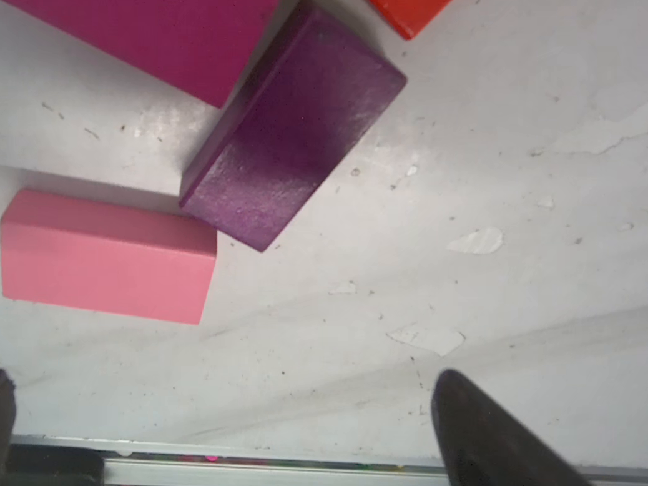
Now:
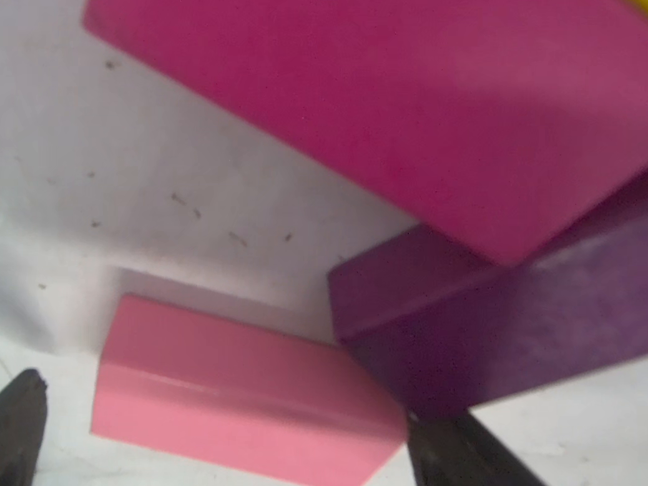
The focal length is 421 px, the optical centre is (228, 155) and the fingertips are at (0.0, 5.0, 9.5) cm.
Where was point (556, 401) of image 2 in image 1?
[332, 243]
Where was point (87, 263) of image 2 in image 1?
out of view
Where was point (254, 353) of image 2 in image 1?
[116, 217]
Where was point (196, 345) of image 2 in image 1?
[73, 213]
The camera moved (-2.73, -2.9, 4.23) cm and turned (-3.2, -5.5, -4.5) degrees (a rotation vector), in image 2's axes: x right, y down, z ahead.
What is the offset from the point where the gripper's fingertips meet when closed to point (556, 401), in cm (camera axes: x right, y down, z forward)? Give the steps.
Match in image 1: (332, 243)
Lens distortion: small
With the camera's turn undone = (332, 243) rotated by (3.2, 5.5, 4.5) degrees = (368, 230)
Parallax in x = 368 - 556 = -188 px
Pixels from centre = 368 - 228 = 140 px
Depth = (focal length * move right - pixels from centre * move ahead) / parallax = (421 * (-2.73) - 140 * 4.23) / (-188) = (-1149.33 - 592.2) / (-188) = -1741.53 / (-188) = 9.3 cm
Right of the camera ~ 7.3 cm
Down from the camera ~ 5.1 cm
From the fingertips = (right, down, depth) - fingertips = (7.3, 5.1, 9.3) - (0.0, 5.0, 9.5) = (7.3, 0.1, -0.2) cm
Between the fingers? no
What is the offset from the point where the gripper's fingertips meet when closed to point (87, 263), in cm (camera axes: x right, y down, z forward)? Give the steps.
Match in image 1: out of view, so can't triangulate
Depth by eye ~ 8.5 cm
Right of the camera ~ -2.8 cm
Down from the camera ~ 2.0 cm
From the fingertips = (right, down, depth) - fingertips = (-2.8, 2.0, 8.5) - (0.0, 5.0, 9.5) = (-2.8, -3.0, -1.0) cm
Between the fingers? no
